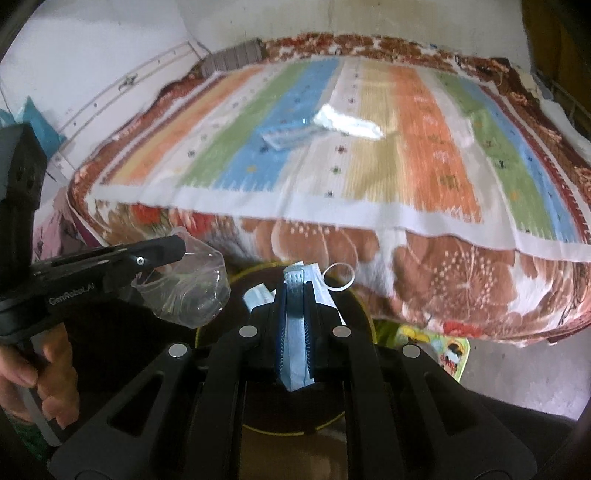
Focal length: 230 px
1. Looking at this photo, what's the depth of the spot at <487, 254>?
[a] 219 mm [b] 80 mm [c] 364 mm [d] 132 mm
a
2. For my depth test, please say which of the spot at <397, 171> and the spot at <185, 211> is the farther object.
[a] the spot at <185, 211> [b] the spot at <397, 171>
a
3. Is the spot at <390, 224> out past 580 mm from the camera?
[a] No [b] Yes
a
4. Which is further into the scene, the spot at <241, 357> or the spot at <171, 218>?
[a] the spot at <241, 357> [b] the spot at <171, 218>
b
